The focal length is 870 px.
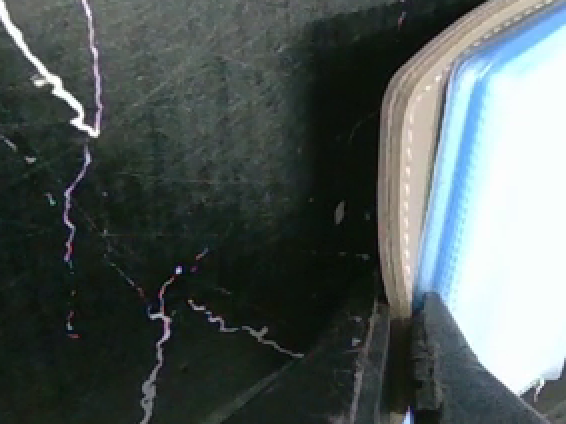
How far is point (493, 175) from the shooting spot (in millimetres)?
134

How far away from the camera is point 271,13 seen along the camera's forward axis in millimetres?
107

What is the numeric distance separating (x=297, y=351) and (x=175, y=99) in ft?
0.190

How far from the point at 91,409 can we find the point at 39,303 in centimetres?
2.2

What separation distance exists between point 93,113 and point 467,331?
83 mm

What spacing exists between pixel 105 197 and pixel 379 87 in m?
0.043

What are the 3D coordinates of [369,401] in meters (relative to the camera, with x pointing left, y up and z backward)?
(-0.010, -0.021, -0.097)

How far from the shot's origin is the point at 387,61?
12.4cm

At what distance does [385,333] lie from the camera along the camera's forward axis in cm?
12.3

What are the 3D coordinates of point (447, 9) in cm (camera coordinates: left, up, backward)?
(-2.5, 3.0, -12.6)

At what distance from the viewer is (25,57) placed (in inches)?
3.59

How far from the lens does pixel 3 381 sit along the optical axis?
4.39 inches

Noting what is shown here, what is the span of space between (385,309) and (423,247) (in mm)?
12

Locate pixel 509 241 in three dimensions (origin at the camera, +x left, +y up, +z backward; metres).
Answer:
(-0.040, -0.005, -0.148)

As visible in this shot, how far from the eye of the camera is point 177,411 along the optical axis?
0.136 metres

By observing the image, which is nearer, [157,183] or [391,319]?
[157,183]

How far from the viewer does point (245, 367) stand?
140 mm

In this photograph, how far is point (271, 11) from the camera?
0.107 m

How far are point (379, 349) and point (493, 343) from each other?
5.4 centimetres
